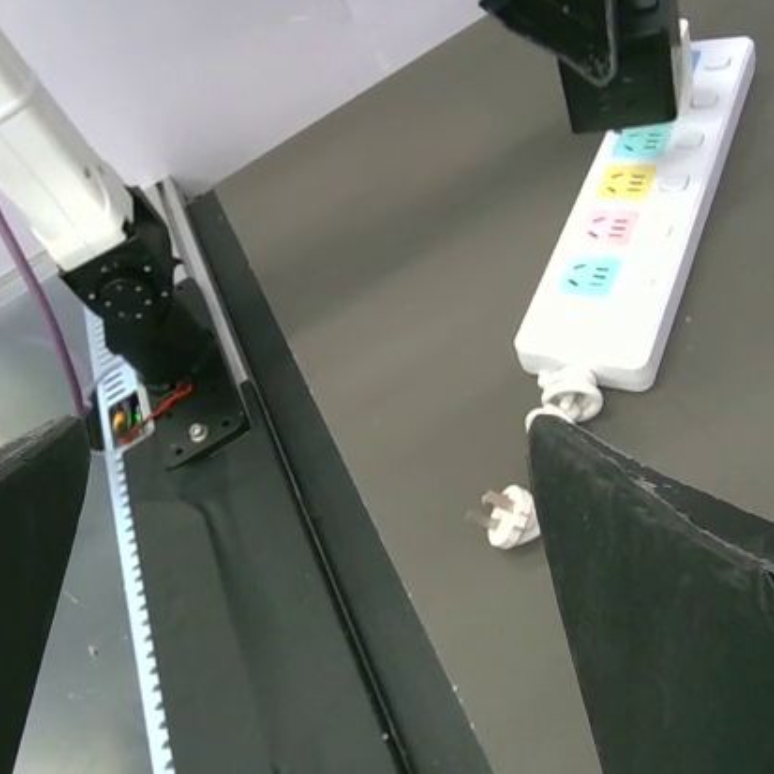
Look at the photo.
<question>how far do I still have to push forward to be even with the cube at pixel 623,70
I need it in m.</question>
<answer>0.286 m</answer>
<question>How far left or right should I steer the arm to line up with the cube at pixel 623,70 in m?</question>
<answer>right 0.168 m</answer>
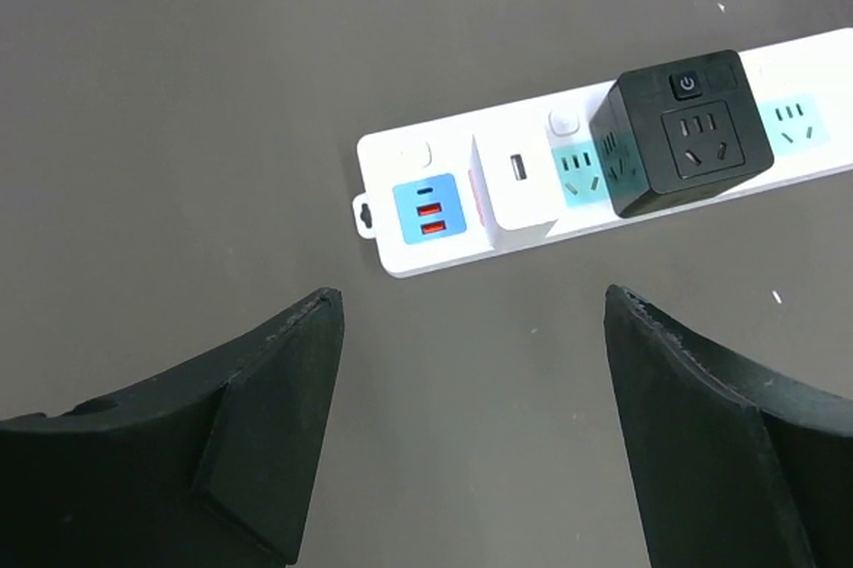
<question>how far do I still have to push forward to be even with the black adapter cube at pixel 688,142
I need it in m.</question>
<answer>0.111 m</answer>
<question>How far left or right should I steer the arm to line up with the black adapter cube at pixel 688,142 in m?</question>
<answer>right 0.096 m</answer>
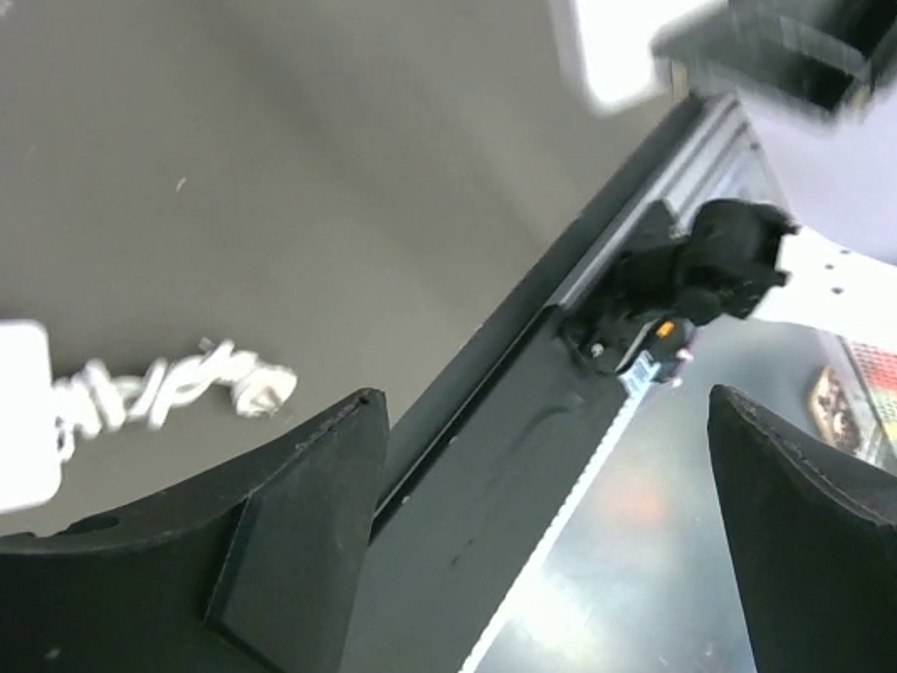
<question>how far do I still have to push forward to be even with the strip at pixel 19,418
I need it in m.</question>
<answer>0.065 m</answer>
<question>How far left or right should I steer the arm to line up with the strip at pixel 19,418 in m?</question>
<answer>left 0.229 m</answer>
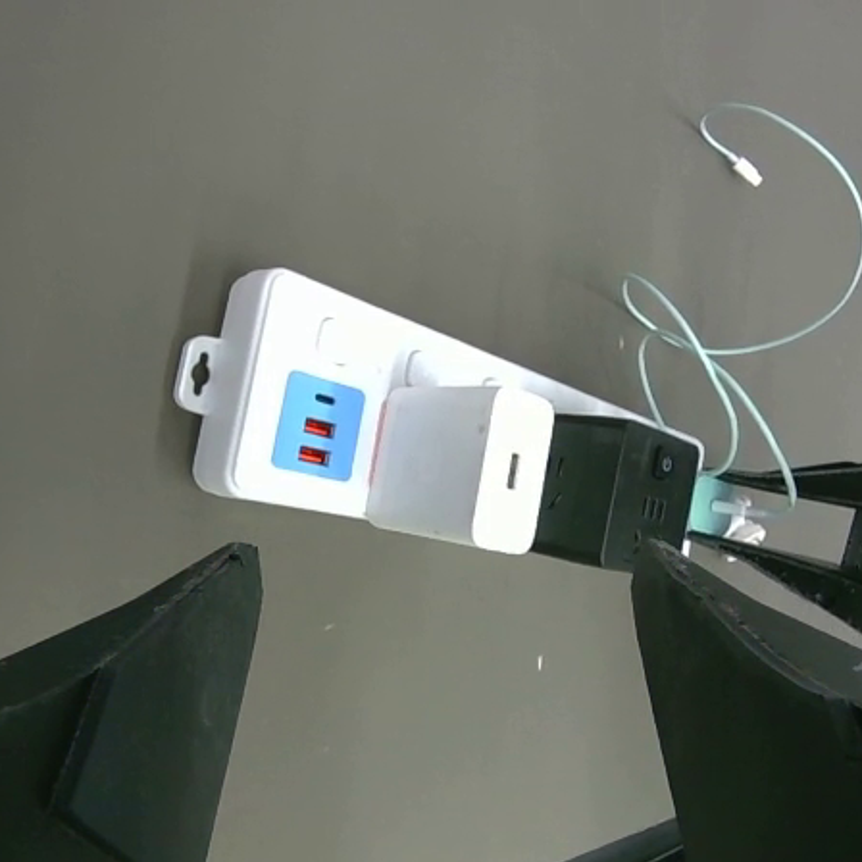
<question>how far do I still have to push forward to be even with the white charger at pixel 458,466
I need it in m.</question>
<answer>0.078 m</answer>
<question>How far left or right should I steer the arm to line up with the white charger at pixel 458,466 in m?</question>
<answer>right 0.005 m</answer>
